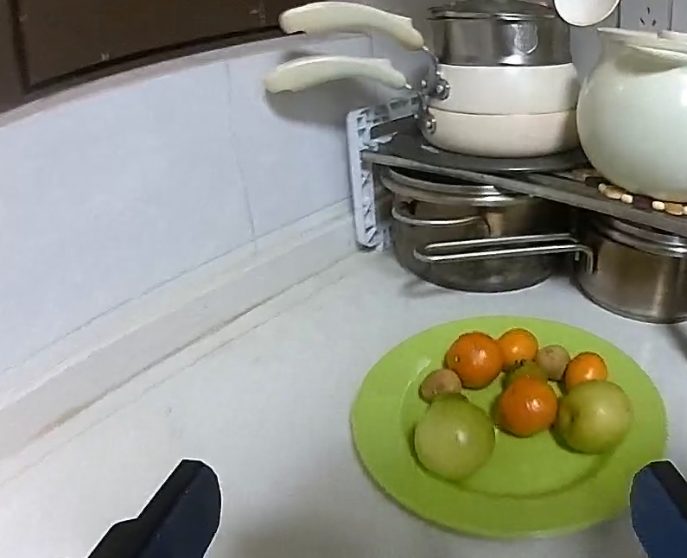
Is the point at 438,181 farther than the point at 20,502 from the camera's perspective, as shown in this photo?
Yes

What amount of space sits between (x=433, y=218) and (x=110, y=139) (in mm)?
298

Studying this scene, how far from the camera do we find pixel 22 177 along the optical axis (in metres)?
0.357

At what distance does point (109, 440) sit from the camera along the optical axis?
38.8 cm

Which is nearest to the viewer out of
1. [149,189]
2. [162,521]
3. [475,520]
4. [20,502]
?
[162,521]

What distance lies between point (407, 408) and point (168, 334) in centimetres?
23.7

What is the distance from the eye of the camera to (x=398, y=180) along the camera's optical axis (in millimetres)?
500

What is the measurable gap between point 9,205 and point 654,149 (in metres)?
0.487

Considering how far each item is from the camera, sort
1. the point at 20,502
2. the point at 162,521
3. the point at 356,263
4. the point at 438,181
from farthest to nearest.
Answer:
the point at 356,263, the point at 438,181, the point at 20,502, the point at 162,521

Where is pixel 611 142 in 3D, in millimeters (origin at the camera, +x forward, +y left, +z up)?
(356, -198, 107)

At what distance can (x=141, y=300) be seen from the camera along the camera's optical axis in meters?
0.463

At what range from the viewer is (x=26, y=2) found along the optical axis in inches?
14.07

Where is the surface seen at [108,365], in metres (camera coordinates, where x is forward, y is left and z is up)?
(0.438, 0.211, -0.073)

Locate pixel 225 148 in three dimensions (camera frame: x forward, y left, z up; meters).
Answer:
(0.482, 0.113, 0.123)

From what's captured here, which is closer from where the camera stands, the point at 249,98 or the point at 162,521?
the point at 162,521

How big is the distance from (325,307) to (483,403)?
0.207 meters

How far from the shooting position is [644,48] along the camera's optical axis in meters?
0.301

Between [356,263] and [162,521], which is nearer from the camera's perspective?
[162,521]

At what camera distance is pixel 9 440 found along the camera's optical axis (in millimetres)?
377

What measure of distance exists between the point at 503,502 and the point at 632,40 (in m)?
0.328

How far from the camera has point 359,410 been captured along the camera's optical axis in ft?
1.188

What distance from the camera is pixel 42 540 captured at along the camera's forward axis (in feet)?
0.992

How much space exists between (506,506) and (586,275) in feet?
0.900
